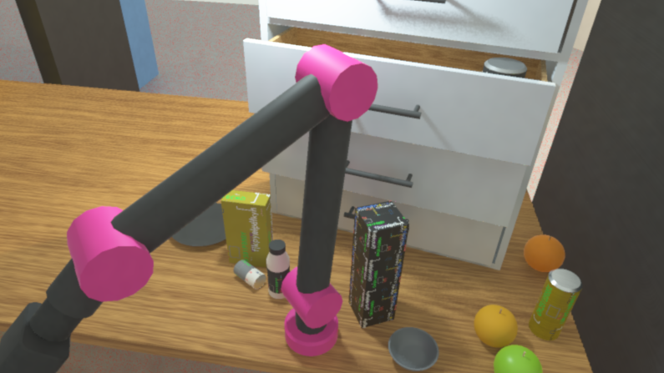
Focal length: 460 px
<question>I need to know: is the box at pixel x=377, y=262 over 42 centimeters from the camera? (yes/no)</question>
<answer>Yes.</answer>
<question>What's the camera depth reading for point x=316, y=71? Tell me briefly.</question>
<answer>It's roughly 54.3 centimeters from the lens.</answer>
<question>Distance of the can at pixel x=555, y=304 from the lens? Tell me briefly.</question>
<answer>About 77.1 centimeters.</answer>
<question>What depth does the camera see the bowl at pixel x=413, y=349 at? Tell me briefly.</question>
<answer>Its depth is about 79.7 centimeters.</answer>
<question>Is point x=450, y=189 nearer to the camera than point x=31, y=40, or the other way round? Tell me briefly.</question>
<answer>point x=450, y=189</answer>
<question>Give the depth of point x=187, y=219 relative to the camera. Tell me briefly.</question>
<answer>I'd say 51.0 centimeters.</answer>
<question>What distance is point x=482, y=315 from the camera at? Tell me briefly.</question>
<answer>79.5 centimeters, roughly.</answer>
